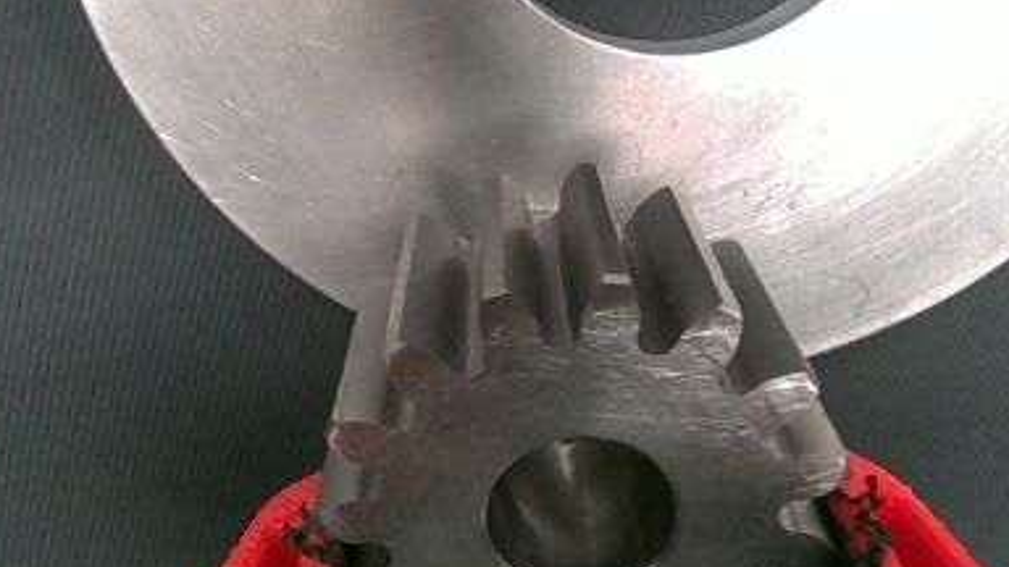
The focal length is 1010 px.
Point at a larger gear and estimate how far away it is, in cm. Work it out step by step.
Pixel: (550, 368)
Edges: (342, 539), (796, 351)
Size in pixels = √((796 - 342)² + (539 - 351)²) = 491 px
Actual size ≈ 3.8 cm
Distance = focal length × actual size / size in pixels = 1010 × 3.8 / 491 = 7.8 cm
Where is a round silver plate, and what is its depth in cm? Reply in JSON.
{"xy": [308, 19], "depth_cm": 11.0}
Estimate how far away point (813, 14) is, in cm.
11.3
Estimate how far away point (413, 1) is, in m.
0.11
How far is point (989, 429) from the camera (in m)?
0.14
